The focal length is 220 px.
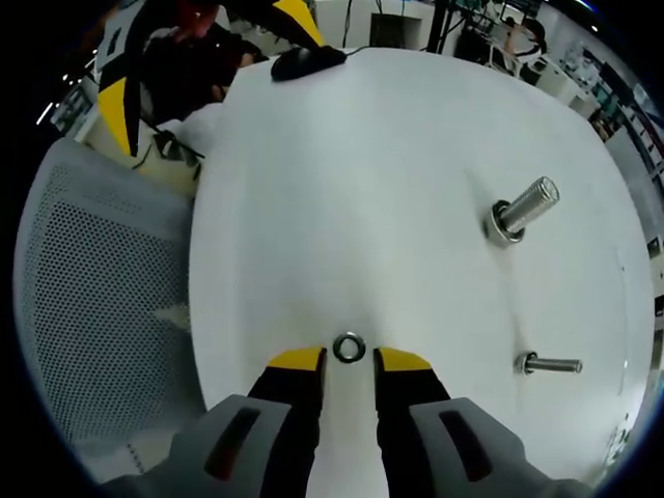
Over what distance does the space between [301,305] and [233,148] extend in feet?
0.53

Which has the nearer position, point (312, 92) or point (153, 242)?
point (153, 242)

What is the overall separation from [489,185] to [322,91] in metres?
0.20

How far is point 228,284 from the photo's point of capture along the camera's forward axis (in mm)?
138

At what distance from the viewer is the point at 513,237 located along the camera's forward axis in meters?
0.12

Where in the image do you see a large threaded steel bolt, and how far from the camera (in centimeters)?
[521, 211], 10.6 centimeters

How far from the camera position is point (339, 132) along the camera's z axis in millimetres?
177

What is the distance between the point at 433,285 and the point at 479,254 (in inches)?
1.83

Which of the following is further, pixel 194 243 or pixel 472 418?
pixel 194 243

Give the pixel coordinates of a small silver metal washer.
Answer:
(350,348)

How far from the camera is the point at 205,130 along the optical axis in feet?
1.66

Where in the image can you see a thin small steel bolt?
[550,363]

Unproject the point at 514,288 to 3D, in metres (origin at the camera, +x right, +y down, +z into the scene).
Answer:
(0.134, 0.027, 0.128)

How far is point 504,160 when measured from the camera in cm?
16.7

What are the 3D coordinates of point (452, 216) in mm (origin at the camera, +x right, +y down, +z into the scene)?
(85, -27, 148)

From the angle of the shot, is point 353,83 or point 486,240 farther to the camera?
point 353,83

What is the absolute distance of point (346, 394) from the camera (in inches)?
4.48

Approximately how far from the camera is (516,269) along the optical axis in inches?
5.22

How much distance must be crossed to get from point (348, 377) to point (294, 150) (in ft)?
0.58

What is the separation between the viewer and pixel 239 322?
0.13 metres
